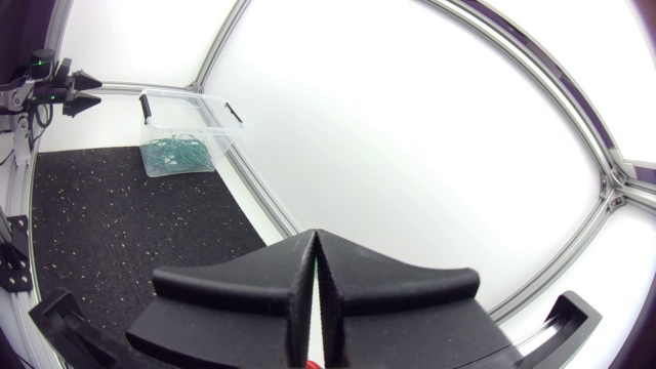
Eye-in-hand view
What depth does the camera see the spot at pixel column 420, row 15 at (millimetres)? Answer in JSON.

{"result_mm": 442}

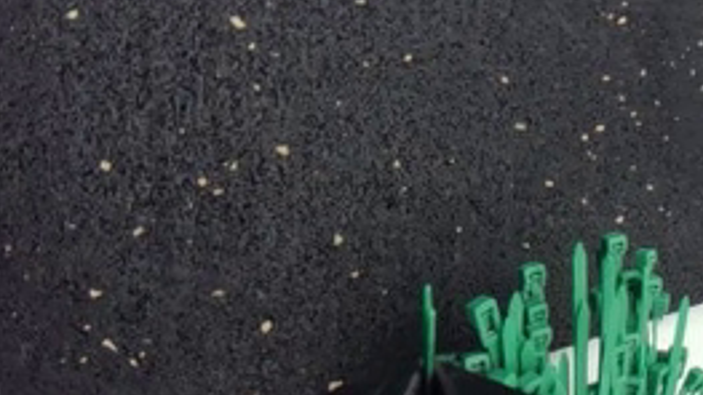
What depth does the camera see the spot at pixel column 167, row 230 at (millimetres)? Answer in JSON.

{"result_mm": 234}

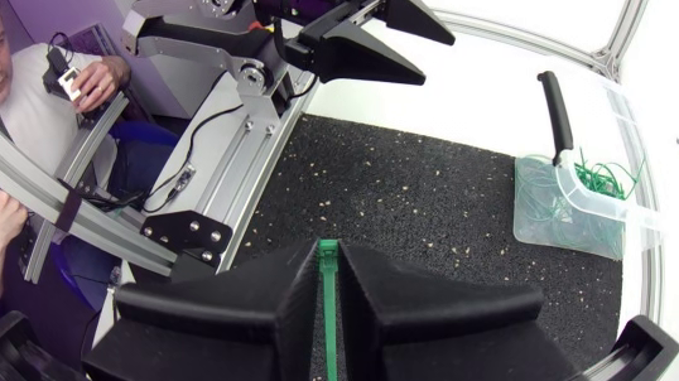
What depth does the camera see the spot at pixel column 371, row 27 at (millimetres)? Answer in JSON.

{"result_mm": 587}

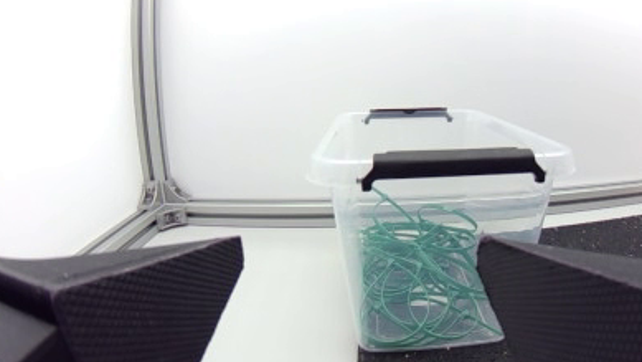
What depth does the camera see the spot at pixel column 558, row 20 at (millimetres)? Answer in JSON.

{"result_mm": 516}

